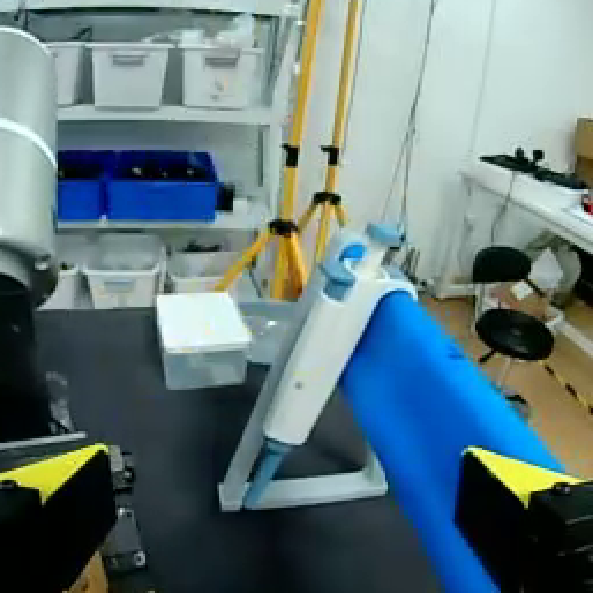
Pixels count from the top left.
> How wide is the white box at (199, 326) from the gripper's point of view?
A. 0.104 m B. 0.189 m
A
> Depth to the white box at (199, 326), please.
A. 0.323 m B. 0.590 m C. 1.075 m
B
